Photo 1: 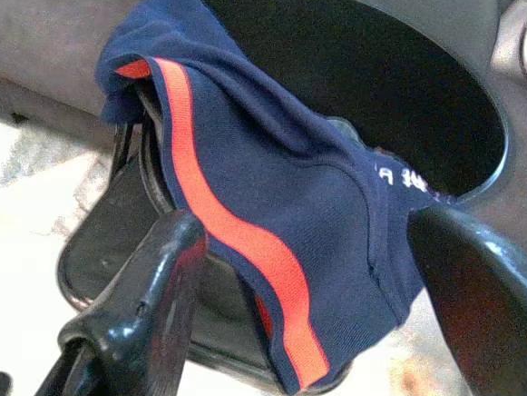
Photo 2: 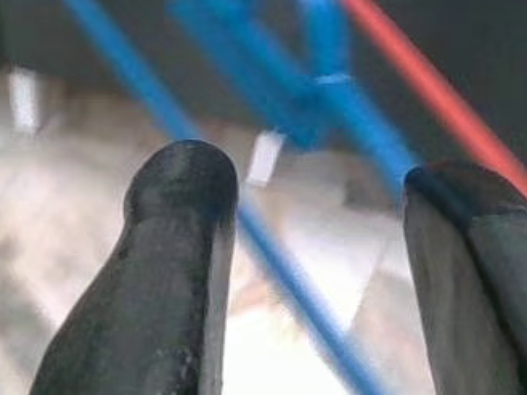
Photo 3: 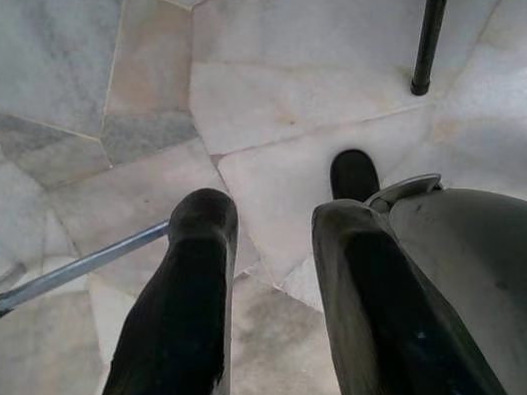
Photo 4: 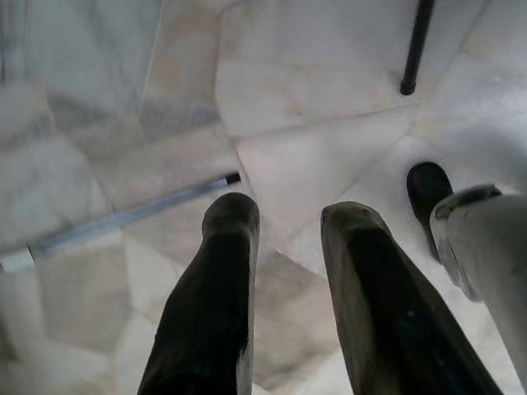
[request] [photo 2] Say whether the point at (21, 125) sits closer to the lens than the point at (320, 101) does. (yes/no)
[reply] No.
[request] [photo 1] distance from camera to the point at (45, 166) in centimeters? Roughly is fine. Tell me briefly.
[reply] The camera depth at the point at (45, 166) is 93 centimetres.
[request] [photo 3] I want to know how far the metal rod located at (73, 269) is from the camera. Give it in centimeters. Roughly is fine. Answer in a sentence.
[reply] The camera is separated from the metal rod located at (73, 269) by 50 centimetres.
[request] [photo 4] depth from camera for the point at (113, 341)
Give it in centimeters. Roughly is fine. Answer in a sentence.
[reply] Relative to the camera, the point at (113, 341) sits at a depth of 83 centimetres.
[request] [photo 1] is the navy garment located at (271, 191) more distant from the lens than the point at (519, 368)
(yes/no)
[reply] Yes.
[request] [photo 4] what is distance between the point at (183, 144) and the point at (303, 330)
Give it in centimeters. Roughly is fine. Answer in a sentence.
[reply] Going straight from the point at (183, 144) to the point at (303, 330) covers 45 centimetres.
